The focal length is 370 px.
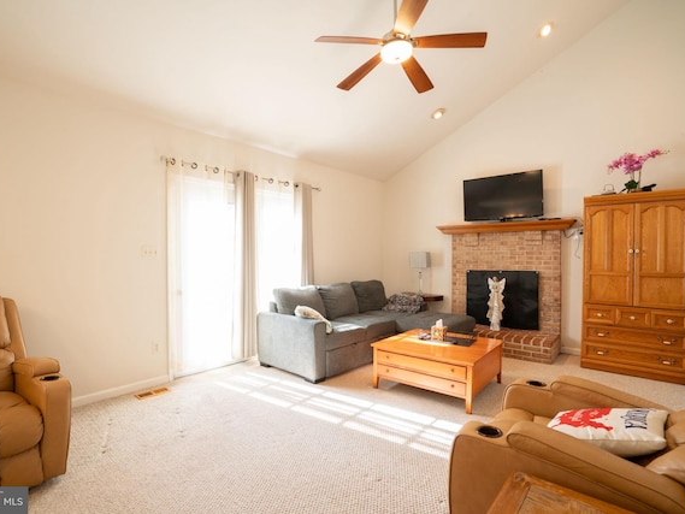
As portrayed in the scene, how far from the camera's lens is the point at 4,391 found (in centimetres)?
229

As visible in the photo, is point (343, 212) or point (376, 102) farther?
point (343, 212)

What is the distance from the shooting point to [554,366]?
4.46 m

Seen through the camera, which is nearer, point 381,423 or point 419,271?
point 381,423

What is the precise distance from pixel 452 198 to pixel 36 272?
5382 mm

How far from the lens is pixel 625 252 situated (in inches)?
162

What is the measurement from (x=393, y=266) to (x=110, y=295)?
4567 millimetres

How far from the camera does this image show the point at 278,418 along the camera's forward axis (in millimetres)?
2979

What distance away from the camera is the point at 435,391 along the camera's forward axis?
137 inches

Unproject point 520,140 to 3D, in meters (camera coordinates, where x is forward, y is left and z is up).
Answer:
(5.35, -2.54, 1.67)

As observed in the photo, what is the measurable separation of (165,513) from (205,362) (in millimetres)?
2333

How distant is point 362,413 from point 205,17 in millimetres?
3416

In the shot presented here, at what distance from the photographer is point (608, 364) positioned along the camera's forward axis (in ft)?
13.8

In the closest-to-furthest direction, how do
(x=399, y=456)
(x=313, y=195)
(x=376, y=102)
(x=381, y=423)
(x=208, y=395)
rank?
(x=399, y=456), (x=381, y=423), (x=208, y=395), (x=376, y=102), (x=313, y=195)

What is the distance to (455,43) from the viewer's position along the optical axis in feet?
8.80

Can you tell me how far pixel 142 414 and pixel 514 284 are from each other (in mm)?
4815

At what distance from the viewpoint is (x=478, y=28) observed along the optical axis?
3.94 m

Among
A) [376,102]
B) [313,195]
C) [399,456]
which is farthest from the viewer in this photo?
[313,195]

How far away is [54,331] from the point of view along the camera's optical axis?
3010 millimetres

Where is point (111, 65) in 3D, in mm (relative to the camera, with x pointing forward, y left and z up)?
(2937, 1889, 1563)

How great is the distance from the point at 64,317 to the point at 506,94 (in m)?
6.06

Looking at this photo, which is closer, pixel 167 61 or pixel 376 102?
pixel 167 61

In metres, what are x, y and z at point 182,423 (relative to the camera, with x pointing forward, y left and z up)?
(2.87, 1.27, -1.32)
